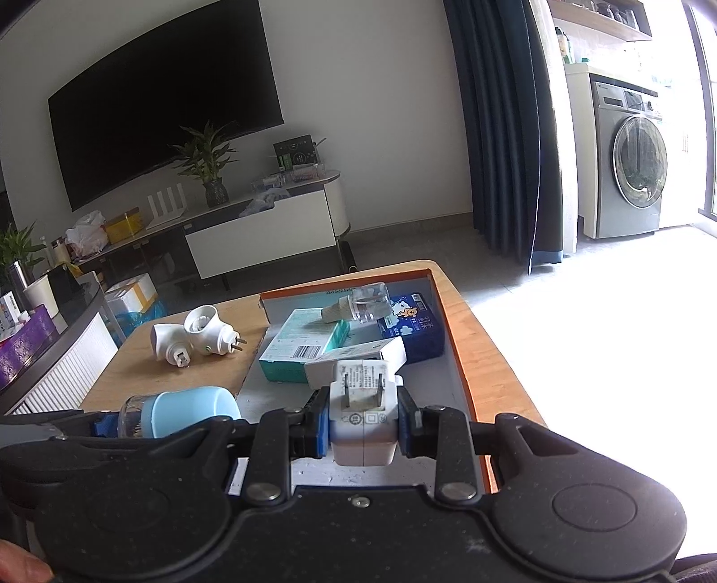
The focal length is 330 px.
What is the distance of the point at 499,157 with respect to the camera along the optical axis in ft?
3.653

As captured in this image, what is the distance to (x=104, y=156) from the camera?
47.07 inches

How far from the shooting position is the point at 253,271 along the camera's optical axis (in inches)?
64.63

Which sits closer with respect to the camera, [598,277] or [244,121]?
[598,277]

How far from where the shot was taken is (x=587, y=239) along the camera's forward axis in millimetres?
1341

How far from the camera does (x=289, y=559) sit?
40 mm

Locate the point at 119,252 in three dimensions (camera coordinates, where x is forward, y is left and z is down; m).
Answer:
(1.240, 1.114, -0.289)

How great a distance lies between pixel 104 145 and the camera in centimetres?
116.5

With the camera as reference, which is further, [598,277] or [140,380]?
[598,277]

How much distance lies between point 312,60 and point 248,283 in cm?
110.7

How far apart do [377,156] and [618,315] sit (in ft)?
4.037

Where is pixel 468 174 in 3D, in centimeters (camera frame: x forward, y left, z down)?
(152.4, -54.5, -70.4)

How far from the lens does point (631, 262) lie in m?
1.110

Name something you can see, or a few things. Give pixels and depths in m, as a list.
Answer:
- white plug adapter (363, 417): 0.111 m

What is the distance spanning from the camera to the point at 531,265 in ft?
3.821

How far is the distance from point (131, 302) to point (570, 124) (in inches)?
72.91

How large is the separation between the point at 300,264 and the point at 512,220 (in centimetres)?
98.9

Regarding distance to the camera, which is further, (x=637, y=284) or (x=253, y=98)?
(x=253, y=98)
